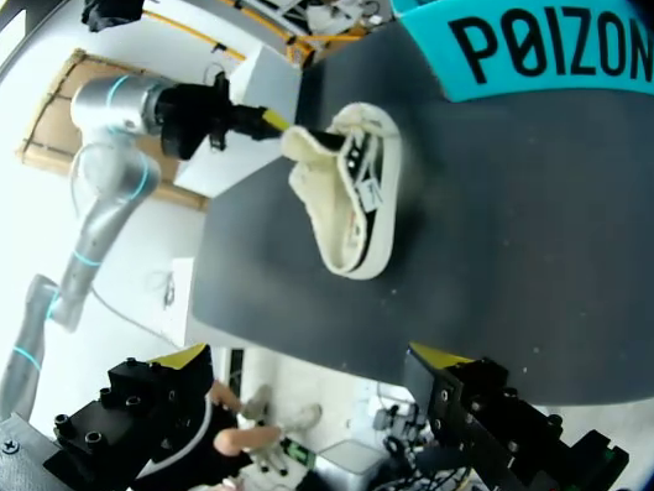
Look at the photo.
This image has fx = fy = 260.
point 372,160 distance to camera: 306mm
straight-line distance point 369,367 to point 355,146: 264mm
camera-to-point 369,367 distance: 295mm
